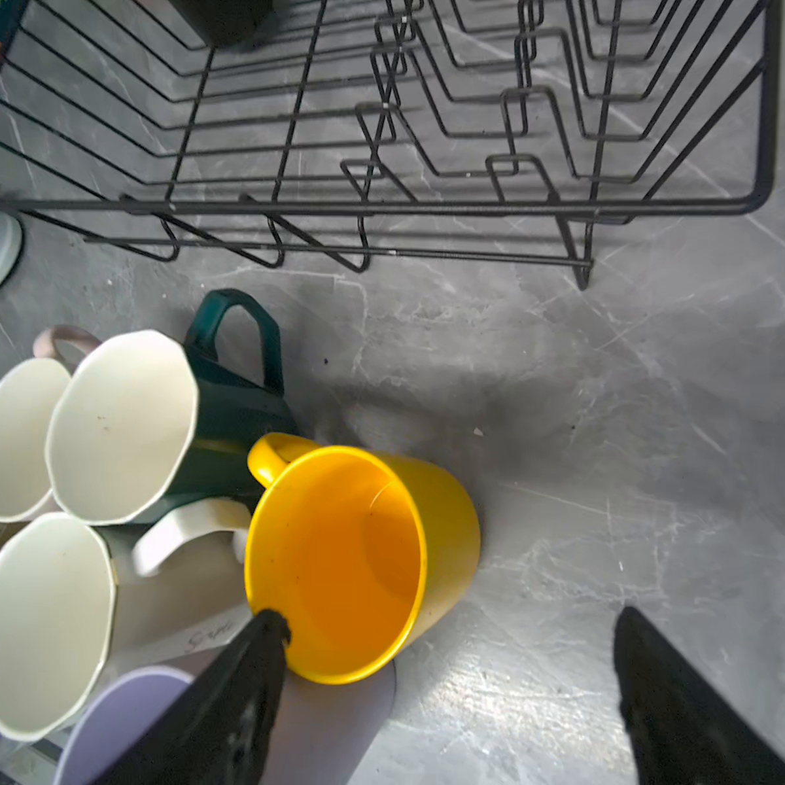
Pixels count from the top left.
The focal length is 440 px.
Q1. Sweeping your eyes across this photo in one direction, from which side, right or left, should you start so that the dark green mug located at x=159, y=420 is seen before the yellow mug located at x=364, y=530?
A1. left

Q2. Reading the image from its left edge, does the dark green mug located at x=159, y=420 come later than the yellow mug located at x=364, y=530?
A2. no

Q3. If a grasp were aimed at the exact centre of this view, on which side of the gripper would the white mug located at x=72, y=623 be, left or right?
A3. left

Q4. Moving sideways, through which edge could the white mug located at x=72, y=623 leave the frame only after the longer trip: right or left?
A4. right

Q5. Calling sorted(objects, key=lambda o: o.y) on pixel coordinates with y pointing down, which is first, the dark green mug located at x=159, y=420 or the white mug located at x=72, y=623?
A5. the dark green mug

